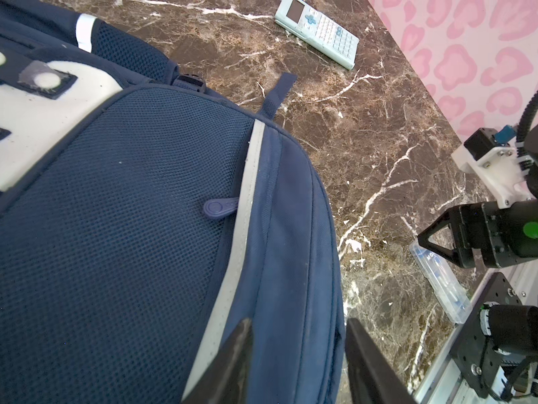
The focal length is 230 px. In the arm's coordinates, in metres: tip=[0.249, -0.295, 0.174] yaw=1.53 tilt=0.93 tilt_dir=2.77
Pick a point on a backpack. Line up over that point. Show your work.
Backpack: pixel (159, 230)
Spot straight below the gripper: (262, 319)
Error right in the picture ~ -0.069 m
Error up in the picture ~ 0.049 m
Picture right, in the arm's axes = (cos(yaw), sin(yaw)) = (cos(1.53), sin(1.53)) = (0.041, 0.999)
Picture up, in the arm's axes = (-sin(yaw), cos(yaw)) = (-0.999, 0.041)
Move = error right * picture right + error up * picture up = -0.069 * (0.041, 0.999) + 0.049 * (-0.999, 0.041) = (-0.052, -0.067) m
Target = tip + move = (0.249, -0.295) + (-0.052, -0.067) = (0.197, -0.362) m
Length of the move = sqrt((-0.052)**2 + (-0.067)**2) = 0.085 m
Lined up before moving (within 0.02 m)? 0.085 >= 0.02, so no
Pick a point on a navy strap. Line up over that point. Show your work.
Navy strap: pixel (276, 96)
Spot straight below the gripper: (262, 319)
Error right in the picture ~ 0.027 m
Error up in the picture ~ 0.273 m
Picture right, in the arm's axes = (cos(yaw), sin(yaw)) = (cos(1.53), sin(1.53)) = (0.041, 0.999)
Picture up, in the arm's axes = (-sin(yaw), cos(yaw)) = (-0.999, 0.041)
Move = error right * picture right + error up * picture up = 0.027 * (0.041, 0.999) + 0.273 * (-0.999, 0.041) = (-0.272, 0.038) m
Target = tip + move = (0.249, -0.295) + (-0.272, 0.038) = (-0.023, -0.257) m
Length of the move = sqrt((-0.272)**2 + 0.038**2) = 0.275 m
Lined up before moving (within 0.02 m)? 0.275 >= 0.02, so no
